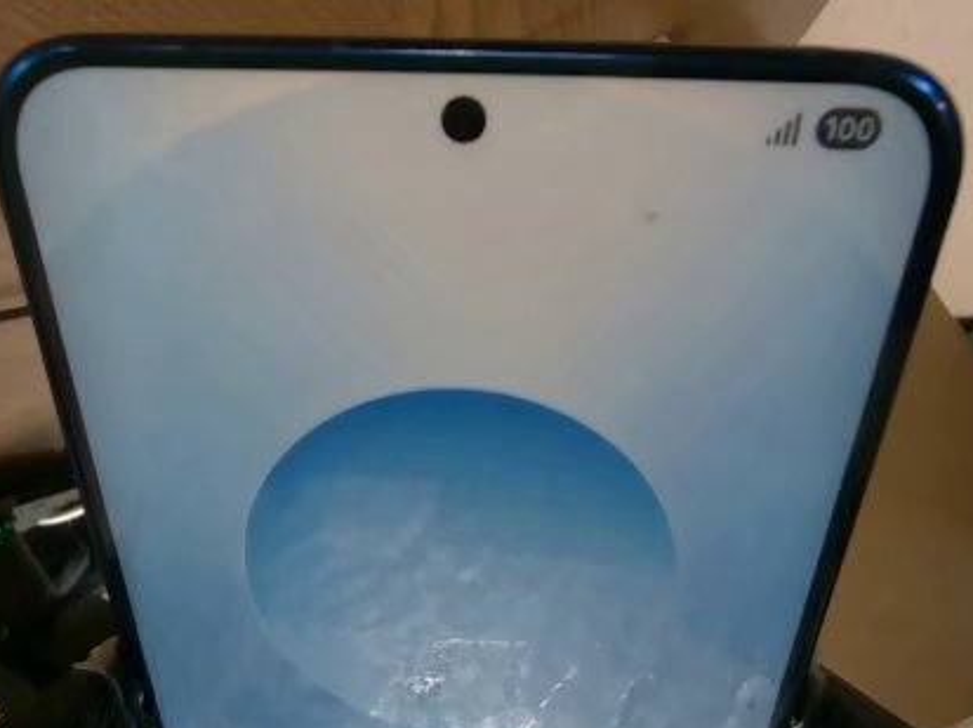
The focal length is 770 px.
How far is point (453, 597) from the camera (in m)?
0.084
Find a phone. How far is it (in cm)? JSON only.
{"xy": [477, 295], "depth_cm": 7.0}
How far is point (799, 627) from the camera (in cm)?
8.4
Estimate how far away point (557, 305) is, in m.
0.070
